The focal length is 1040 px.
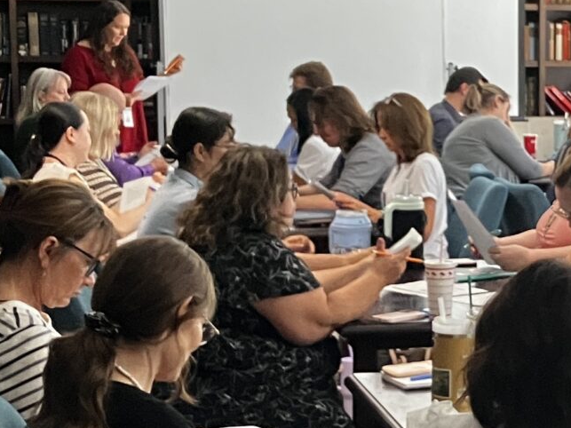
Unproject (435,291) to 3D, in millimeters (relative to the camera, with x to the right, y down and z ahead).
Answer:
(394, 204, 2718)

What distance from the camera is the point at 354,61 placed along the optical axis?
6911 mm

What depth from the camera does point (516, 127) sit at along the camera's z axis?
7.01 metres

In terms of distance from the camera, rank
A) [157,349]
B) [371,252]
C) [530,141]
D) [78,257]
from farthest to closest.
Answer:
[530,141], [371,252], [78,257], [157,349]

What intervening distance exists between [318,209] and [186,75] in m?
2.34

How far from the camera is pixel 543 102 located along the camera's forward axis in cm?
735

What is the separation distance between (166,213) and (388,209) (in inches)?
28.8

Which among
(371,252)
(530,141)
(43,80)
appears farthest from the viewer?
(530,141)

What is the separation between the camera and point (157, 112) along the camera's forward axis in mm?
6717

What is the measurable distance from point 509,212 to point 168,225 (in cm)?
154

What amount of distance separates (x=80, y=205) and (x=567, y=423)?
3.84 ft

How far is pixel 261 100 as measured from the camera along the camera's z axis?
681cm

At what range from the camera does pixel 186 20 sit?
260 inches

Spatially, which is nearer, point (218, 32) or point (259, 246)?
point (259, 246)

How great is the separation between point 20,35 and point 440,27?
9.21 feet

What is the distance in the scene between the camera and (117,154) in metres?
5.23

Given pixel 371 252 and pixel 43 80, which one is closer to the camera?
pixel 371 252

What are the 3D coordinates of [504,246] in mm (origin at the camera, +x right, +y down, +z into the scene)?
(635, 94, 2995)

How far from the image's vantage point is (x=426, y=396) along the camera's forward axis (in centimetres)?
213

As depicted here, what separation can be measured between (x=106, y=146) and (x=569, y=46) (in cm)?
403

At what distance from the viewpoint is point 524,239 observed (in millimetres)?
3431

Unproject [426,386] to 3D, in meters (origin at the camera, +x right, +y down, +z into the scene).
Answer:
(0.30, 0.36, 2.17)

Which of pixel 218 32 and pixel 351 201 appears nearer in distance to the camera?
pixel 351 201
